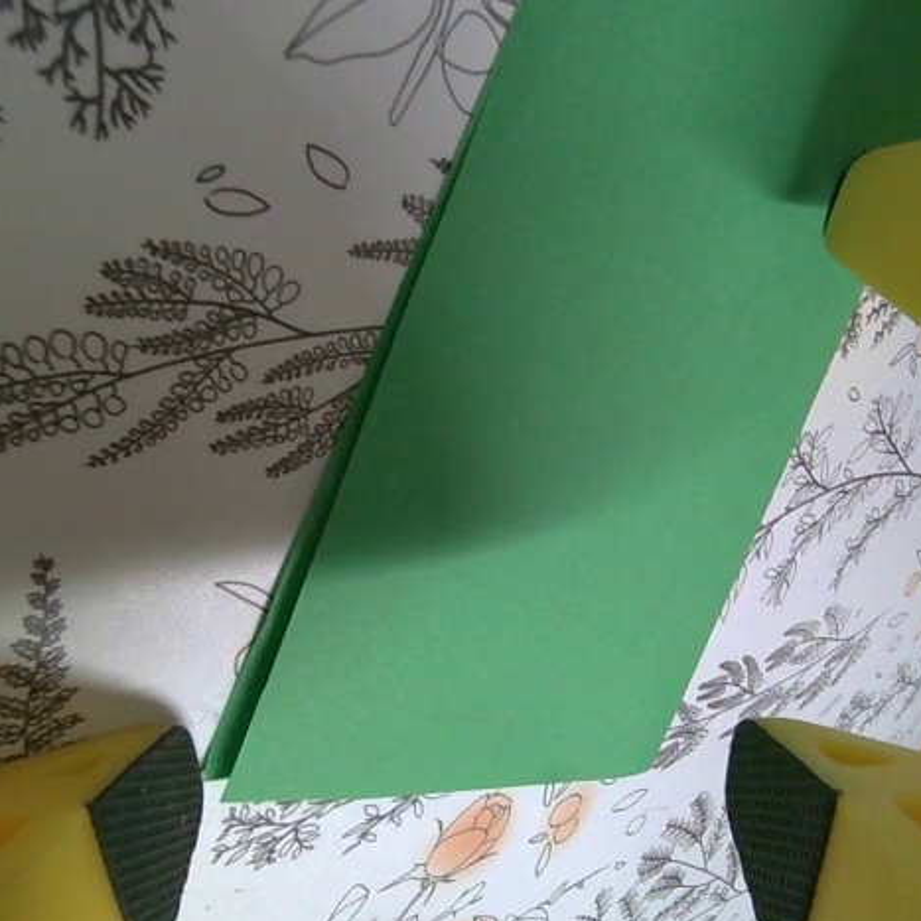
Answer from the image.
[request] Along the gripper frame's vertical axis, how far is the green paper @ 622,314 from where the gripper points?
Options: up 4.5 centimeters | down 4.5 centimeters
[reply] up 4.5 centimeters
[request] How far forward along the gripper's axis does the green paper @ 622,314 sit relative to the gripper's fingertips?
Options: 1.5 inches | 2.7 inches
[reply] 1.5 inches
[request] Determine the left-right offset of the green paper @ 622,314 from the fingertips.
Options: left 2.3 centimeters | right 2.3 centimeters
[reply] right 2.3 centimeters
